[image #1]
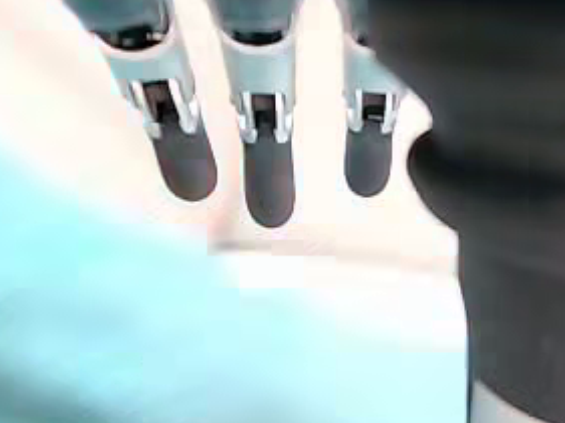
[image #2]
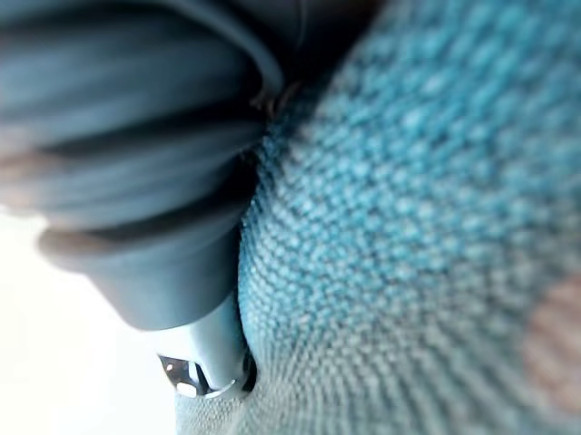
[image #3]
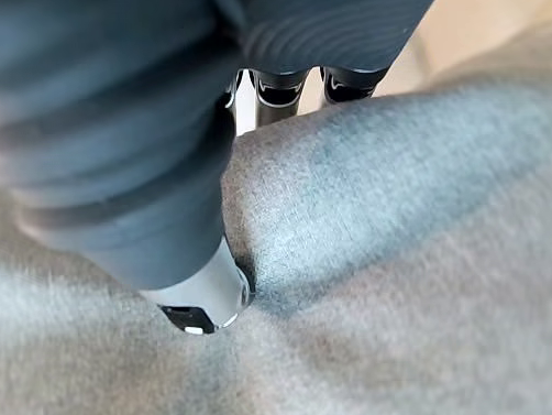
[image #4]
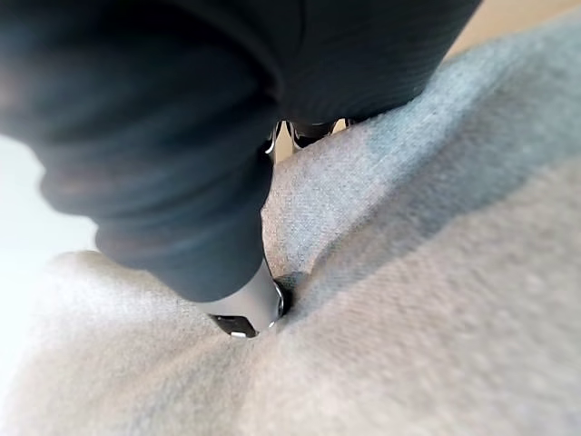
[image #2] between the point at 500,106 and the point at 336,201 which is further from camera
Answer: point at 336,201
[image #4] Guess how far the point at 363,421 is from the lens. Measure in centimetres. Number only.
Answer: 7.2
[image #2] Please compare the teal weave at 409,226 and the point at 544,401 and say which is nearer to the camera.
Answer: point at 544,401
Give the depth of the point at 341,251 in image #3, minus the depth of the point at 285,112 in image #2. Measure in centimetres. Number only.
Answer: 3.5
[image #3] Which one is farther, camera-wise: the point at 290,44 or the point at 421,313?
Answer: point at 421,313
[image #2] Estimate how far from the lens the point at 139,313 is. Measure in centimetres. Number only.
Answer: 10.8
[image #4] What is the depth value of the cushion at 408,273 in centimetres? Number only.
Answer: 8.1
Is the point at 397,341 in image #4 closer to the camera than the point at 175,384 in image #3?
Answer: yep
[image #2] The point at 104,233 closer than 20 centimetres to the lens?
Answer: yep
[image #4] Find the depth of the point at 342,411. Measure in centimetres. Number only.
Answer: 7.6
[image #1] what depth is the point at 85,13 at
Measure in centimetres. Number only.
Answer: 9.7
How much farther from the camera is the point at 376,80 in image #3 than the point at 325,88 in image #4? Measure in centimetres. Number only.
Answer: 3.6
